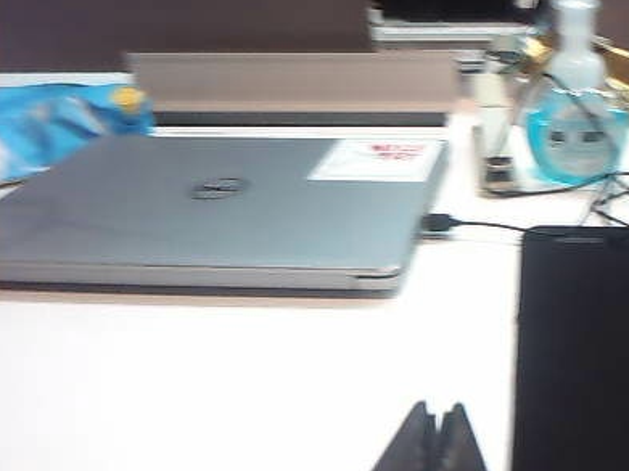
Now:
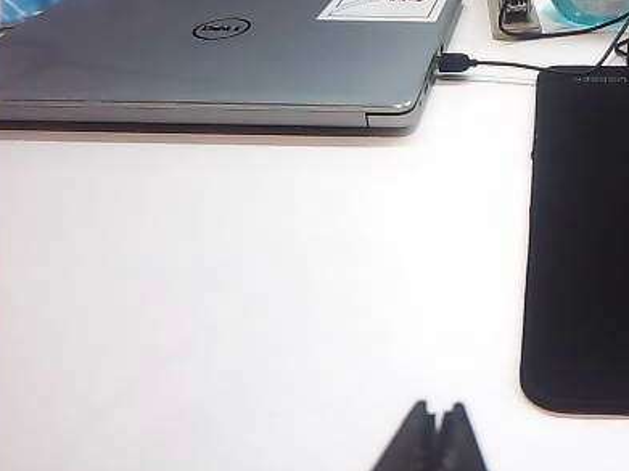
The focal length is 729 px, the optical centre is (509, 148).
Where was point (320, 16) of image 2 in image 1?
[313, 176]
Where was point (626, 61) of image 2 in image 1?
[605, 222]
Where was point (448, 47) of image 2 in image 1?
[433, 207]
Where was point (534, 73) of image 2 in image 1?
[517, 233]
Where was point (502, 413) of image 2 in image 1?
out of view
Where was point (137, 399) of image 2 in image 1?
out of view
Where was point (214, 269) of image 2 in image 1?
[202, 444]
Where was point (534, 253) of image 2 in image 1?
[519, 426]
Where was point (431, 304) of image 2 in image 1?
out of view
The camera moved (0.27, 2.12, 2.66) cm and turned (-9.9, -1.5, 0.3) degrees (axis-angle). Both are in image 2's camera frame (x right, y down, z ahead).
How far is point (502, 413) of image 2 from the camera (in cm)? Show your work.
Same point in image 1: out of view, so can't triangulate
Estimated depth ≈ 26.6 cm
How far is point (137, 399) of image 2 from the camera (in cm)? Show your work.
Same point in image 1: out of view, so can't triangulate
Estimated depth ≈ 27.7 cm
